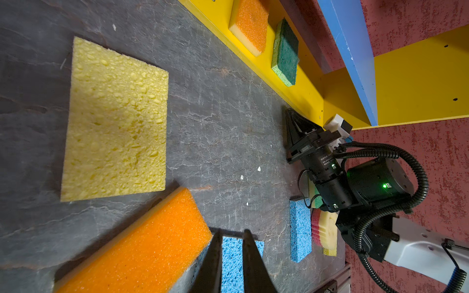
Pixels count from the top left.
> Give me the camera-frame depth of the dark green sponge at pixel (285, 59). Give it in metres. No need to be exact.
0.34
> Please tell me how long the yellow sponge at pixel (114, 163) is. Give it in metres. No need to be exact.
0.12
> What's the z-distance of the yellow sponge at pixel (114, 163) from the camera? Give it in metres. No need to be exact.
0.14
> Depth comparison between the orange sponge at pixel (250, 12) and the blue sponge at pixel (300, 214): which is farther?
blue sponge
